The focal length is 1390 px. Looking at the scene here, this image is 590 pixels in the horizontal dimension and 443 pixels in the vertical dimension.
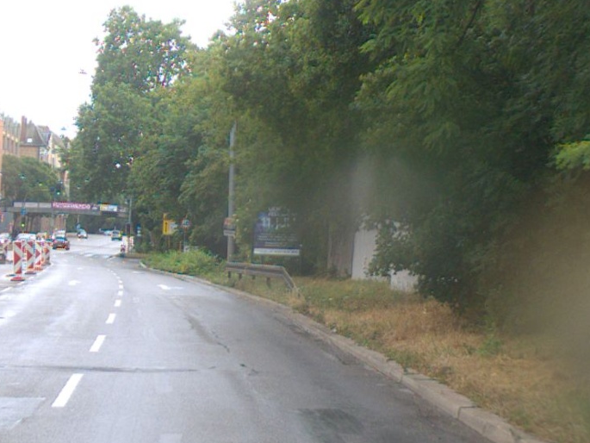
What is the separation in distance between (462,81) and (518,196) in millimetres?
2007

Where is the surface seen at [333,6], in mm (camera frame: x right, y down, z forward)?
(621, -3343, 22784)

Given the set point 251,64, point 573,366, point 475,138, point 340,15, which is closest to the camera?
point 573,366

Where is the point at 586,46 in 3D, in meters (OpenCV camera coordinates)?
(3.37, -1.94, 16.26)

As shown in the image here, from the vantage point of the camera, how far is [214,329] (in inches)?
905

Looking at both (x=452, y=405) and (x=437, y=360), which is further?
(x=437, y=360)

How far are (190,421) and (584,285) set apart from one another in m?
7.90

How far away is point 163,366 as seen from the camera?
16.3 m

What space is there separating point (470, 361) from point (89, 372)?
420cm

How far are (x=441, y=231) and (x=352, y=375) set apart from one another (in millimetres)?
3484

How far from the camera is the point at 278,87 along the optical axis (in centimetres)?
2898

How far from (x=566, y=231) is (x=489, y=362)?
3413mm

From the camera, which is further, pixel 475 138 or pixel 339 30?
pixel 339 30

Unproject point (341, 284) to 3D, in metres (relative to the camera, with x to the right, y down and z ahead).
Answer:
(1.12, 1.47, 34.05)

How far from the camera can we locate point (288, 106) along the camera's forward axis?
28.6m

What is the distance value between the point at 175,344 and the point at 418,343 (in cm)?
346

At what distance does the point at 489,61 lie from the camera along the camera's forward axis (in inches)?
754

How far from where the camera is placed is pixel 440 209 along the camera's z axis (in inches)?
788

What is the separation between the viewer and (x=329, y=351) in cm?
1917

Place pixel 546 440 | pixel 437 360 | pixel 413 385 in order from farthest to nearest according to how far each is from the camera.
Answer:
pixel 437 360 > pixel 413 385 > pixel 546 440

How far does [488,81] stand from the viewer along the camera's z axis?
19.3 metres

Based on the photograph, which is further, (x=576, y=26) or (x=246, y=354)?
(x=246, y=354)

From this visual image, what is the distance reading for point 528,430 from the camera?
35.2 feet
